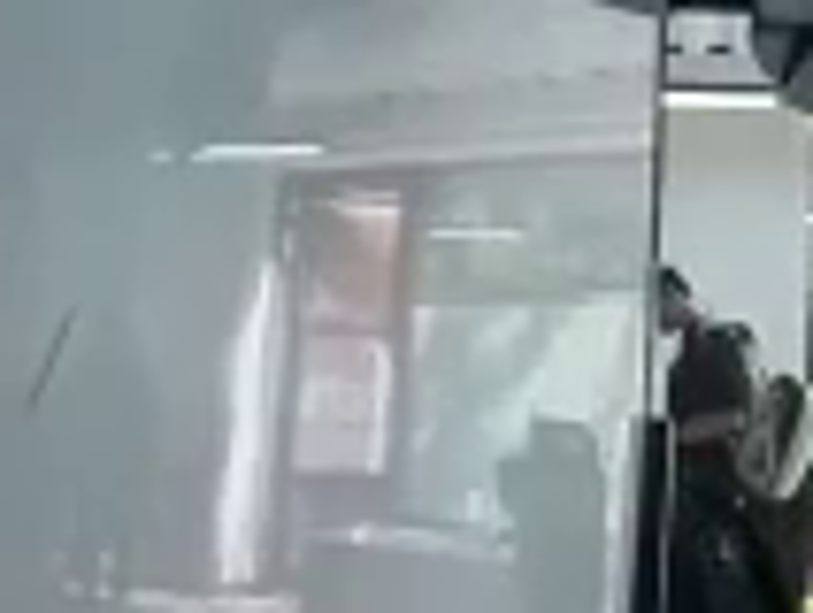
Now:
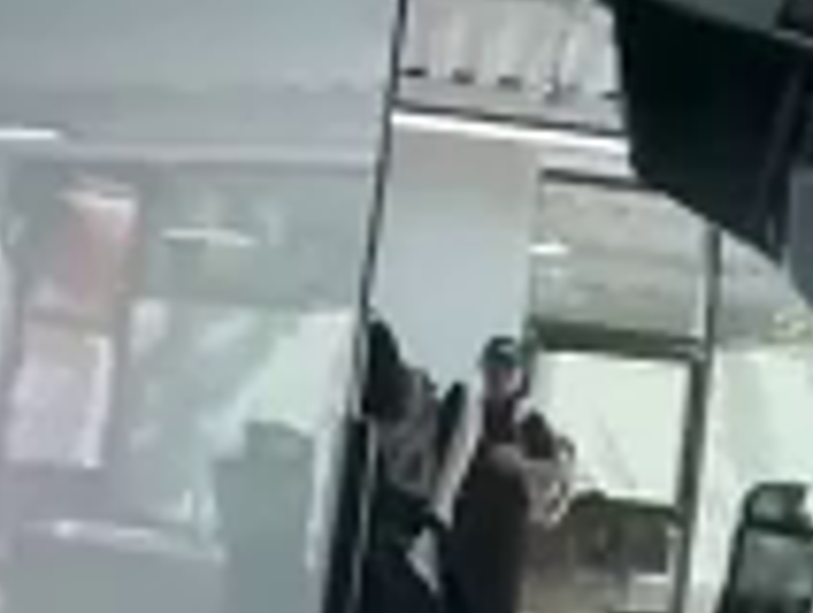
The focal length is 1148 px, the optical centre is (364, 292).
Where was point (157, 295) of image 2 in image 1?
[429, 297]
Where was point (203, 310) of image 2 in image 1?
[476, 309]
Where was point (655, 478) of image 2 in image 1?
out of view
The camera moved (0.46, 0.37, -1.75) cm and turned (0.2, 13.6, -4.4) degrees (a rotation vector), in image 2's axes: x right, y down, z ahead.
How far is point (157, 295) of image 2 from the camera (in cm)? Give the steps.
Match in image 1: (429, 297)
Lens distortion: small
Corrected for the turn = (429, 297) rotated by (-0.2, -13.6, 4.4) degrees = (154, 296)
Disparity in x = 154 - 157 = -3 px, too small to triangulate
Depth by eye: about 39.6 cm
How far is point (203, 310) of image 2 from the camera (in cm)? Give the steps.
Match in image 1: (476, 309)
Lens distortion: small
Corrected for the turn = (476, 309) rotated by (-0.2, -13.6, 4.4) degrees = (201, 311)
Disparity in x = 201 - 203 = -2 px, too small to triangulate
Depth by eye: about 44.4 cm
